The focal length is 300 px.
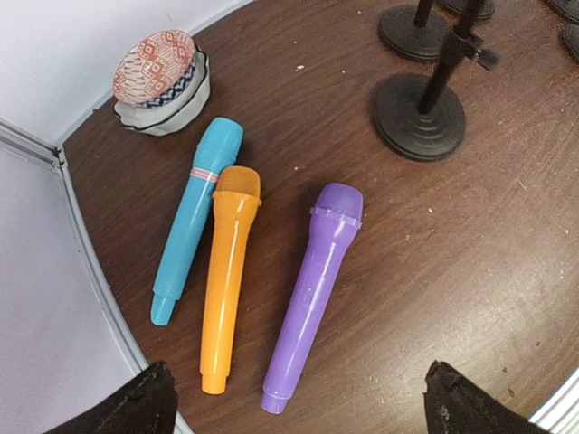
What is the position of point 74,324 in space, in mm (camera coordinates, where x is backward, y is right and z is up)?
(-298, -279, -122)

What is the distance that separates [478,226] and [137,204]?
404 millimetres

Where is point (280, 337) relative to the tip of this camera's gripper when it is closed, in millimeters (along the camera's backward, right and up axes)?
(-180, -17, -51)

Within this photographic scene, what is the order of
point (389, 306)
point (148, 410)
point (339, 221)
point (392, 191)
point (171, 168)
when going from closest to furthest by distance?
point (148, 410)
point (339, 221)
point (389, 306)
point (392, 191)
point (171, 168)

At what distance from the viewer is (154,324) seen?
1.041 ft

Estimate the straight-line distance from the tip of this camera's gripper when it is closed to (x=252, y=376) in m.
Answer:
0.23

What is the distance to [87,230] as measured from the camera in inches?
13.88

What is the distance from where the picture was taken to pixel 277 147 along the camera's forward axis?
33.7 cm

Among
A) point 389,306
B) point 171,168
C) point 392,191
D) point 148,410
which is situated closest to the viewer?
point 148,410

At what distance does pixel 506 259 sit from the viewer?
28.3cm

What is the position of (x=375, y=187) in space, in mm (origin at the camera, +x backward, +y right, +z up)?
(-315, 83, 41)

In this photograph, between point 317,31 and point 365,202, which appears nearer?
point 365,202

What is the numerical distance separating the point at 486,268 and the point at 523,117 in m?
0.21

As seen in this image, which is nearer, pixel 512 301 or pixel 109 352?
pixel 512 301

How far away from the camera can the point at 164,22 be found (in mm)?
370

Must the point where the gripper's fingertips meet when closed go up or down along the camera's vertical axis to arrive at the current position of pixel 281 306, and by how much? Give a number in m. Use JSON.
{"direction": "down", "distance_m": 0.028}

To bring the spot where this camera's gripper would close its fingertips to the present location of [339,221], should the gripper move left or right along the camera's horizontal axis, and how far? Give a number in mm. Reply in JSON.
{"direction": "right", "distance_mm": 36}

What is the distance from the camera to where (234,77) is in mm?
365

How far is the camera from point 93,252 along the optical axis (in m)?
0.35

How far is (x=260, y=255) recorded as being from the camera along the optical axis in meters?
0.32

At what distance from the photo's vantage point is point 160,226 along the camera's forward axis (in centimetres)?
33.8

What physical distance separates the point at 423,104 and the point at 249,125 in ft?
0.66

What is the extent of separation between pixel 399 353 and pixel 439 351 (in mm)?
44

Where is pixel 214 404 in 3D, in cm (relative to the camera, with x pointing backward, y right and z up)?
(-29.3, -9.3, -19.9)

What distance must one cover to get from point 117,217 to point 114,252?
0.151 ft

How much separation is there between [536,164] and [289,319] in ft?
1.14

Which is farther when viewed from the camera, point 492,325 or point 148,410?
point 492,325
